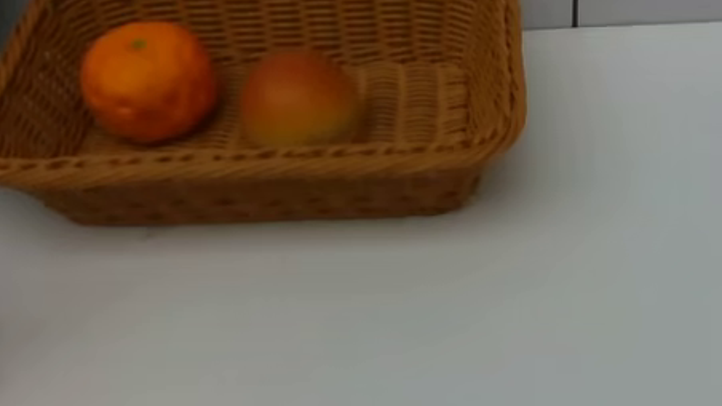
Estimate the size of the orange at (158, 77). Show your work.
Physical size: about 6.9 cm
Edge pixels: (86, 102), (209, 61)
Apparent size = sqrt((209 - 86)^2 + (102 - 61)^2) = 130 px
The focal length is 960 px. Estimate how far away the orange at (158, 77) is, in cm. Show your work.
Depth = focal length * physical size / apparent size = 960 * 6.9 / 130 = 51.0 cm
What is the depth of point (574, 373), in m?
0.45
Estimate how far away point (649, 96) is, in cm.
59.0
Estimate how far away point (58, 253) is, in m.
0.51
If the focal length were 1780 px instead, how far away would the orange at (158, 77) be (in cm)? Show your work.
Depth = focal length * physical size / apparent size = 1780 * 6.9 / 130 = 94.5 cm
